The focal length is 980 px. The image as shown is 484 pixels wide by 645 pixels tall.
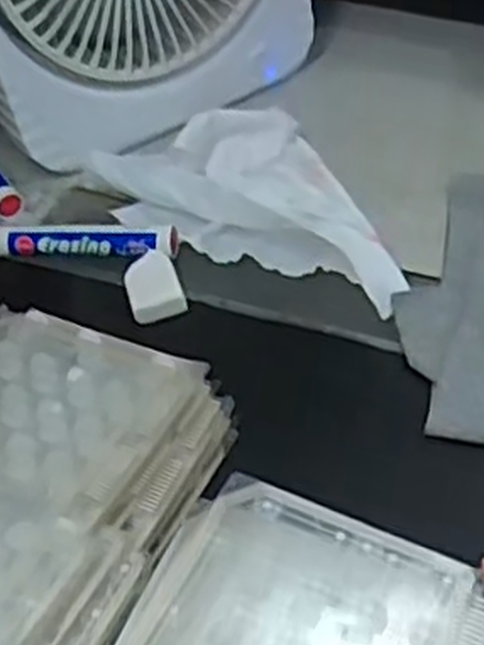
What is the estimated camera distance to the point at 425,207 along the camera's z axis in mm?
509

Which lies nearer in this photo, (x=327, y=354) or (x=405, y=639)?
(x=405, y=639)

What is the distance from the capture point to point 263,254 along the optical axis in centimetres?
48.8

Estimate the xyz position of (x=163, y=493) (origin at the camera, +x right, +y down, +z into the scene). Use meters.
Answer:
(-0.030, 0.065, 0.377)

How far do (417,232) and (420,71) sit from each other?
0.162 m

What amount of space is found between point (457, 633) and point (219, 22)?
1.214 ft

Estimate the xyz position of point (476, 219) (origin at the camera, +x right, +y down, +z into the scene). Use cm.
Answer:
(11.6, -5.1, 48.7)

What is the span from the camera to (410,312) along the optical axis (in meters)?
0.445

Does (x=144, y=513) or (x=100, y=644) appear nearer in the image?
(x=100, y=644)

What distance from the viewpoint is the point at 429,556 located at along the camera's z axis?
326mm

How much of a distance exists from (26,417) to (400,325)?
0.554 feet

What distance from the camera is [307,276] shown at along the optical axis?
47.5 cm

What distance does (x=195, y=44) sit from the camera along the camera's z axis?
0.554m

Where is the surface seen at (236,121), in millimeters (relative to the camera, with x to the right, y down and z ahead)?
(-3, -108, 525)

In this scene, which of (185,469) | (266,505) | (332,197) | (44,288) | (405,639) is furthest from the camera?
(44,288)

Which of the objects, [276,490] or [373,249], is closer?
[276,490]

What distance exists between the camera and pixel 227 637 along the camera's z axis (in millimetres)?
322

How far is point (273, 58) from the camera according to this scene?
590 millimetres

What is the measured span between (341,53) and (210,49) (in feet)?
0.363

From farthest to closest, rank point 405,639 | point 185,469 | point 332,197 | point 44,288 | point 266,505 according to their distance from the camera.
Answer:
point 44,288
point 332,197
point 185,469
point 266,505
point 405,639

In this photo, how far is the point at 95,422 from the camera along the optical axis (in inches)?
15.01

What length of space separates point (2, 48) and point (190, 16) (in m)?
0.107

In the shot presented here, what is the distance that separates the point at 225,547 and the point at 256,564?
0.49 inches
